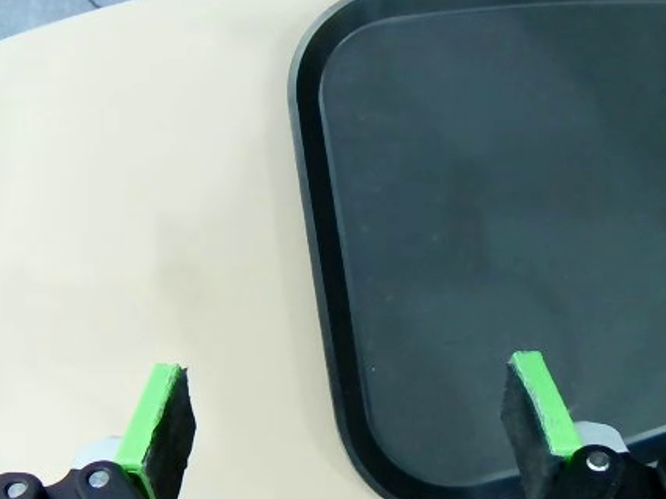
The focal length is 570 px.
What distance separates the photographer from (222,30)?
28.5 cm

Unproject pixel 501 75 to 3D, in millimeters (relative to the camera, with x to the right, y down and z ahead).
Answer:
(87, -89, 272)

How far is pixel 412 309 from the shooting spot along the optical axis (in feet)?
0.856

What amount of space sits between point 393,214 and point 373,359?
0.069 meters

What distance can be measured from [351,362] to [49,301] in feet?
0.527

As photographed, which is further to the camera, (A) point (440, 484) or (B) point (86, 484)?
(A) point (440, 484)

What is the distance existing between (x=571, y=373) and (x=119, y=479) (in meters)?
0.226

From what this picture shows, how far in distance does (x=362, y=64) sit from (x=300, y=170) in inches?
2.64

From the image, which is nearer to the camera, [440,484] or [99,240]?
[440,484]

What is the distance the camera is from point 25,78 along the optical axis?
0.288 metres

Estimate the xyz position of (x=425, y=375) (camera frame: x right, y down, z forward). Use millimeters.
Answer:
(43, 59, 257)

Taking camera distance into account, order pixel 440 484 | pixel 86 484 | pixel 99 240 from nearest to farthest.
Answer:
pixel 86 484, pixel 440 484, pixel 99 240

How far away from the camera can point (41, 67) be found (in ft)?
0.944

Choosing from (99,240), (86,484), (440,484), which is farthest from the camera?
(99,240)

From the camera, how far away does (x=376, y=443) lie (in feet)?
0.834

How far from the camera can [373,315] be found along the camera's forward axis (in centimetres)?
26.1

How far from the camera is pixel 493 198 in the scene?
0.265 metres

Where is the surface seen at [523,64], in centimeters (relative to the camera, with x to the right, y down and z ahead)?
(9.9, -9.6, 27.3)

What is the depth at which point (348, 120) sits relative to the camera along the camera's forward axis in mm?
272

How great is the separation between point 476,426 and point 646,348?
97mm

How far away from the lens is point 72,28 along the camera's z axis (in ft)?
0.950

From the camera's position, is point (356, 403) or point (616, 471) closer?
point (616, 471)

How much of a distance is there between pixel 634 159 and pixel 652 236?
4.1 centimetres
